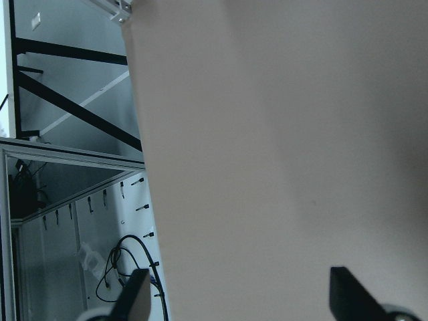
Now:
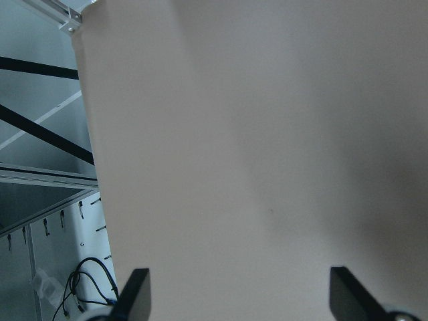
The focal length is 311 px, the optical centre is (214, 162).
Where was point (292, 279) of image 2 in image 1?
hidden
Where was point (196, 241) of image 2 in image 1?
[241, 231]
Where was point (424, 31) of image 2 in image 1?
out of view
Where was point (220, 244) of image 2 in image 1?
[264, 235]
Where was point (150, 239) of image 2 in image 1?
[196, 226]
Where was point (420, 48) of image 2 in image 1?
out of view
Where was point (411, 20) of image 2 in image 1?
out of view
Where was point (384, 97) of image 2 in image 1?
out of view
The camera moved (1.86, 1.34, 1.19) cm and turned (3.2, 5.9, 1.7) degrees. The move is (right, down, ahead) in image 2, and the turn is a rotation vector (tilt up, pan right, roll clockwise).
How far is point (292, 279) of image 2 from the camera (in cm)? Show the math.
In image 1: hidden, so can't triangulate
Depth ≈ 32.7 cm
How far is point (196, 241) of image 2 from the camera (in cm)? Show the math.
In image 1: (241, 231)
Lens distortion: small
With the camera's turn undone = (241, 231) rotated by (-3.2, -5.9, -1.7) degrees = (211, 249)
Parallax in x = 211 - 196 = 15 px
Pixels from centre = 211 - 214 = -3 px
Depth = (focal length · move right - pixels from centre · move ahead) / parallax = (311 · 1.86 - (-3) · 1.19) / 15 = (578.46 - (-3.57)) / 15 = 582.03 / 15 = 38.8 cm
